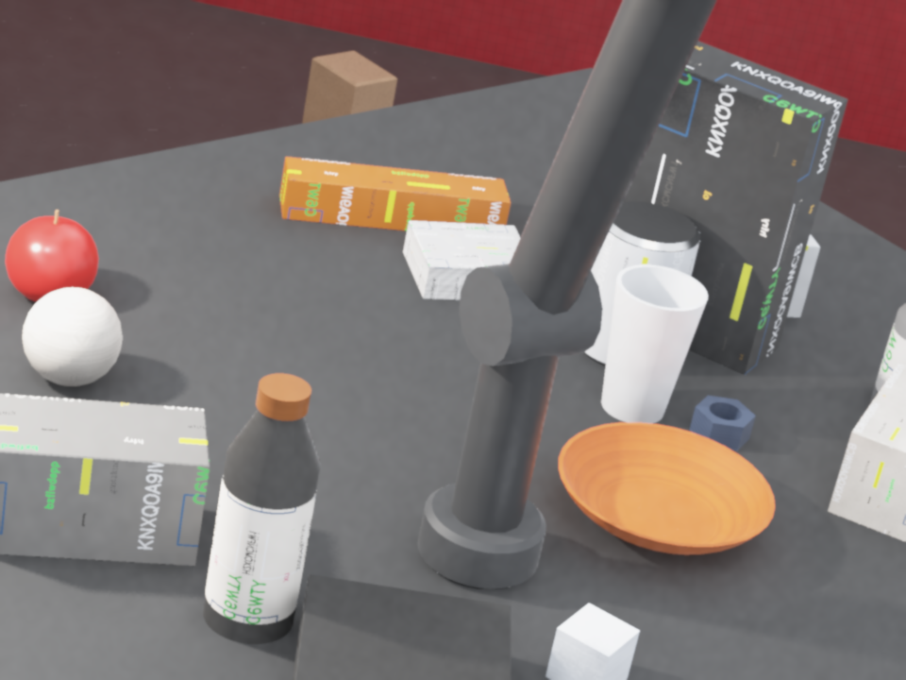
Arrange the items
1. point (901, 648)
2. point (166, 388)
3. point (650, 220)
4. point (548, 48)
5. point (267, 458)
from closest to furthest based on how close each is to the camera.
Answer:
point (267, 458) < point (901, 648) < point (166, 388) < point (650, 220) < point (548, 48)

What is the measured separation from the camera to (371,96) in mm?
3699

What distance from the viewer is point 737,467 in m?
1.599

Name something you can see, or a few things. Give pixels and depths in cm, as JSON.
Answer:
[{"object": "nut", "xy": [723, 421], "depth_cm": 165.8}, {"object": "box", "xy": [454, 253], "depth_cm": 179.2}]

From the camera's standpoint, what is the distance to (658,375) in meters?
1.650

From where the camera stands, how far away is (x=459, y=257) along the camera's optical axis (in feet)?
5.866

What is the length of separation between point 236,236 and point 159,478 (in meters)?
0.455

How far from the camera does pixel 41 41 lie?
4325mm

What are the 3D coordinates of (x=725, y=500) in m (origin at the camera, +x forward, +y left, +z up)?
(1.588, -0.186, -0.109)

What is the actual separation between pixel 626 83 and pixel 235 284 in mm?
561

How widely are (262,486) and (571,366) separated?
1.510 feet

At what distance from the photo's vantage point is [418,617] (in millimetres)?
1362

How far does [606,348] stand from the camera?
5.671 ft

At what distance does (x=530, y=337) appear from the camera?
1.373m

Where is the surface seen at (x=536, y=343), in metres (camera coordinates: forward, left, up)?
(1.379, -0.050, -0.002)

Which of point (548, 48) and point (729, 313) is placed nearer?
point (729, 313)

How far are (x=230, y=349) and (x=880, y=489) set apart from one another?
1.538 ft

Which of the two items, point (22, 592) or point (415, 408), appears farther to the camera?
point (415, 408)
